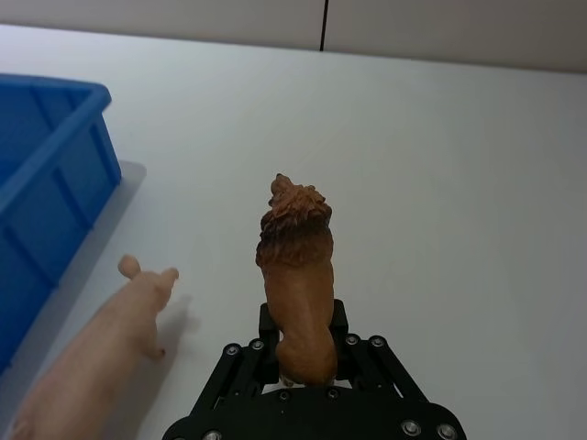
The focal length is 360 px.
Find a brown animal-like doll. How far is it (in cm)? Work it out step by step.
Position in the image: (294, 249)
Endpoints: (264, 281), (333, 278)
Size in pixels = √((333 - 264)² + (281 - 278)²) = 69 px
Real size ≈ 2.8 cm
Depth = focal length × real size / size in pixels = 360 × 2.8 / 69 = 14.6 cm
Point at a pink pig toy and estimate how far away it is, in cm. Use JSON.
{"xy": [70, 403], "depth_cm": 13.2}
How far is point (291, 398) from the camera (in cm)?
10.9
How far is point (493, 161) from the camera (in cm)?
33.0
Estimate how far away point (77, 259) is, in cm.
23.1
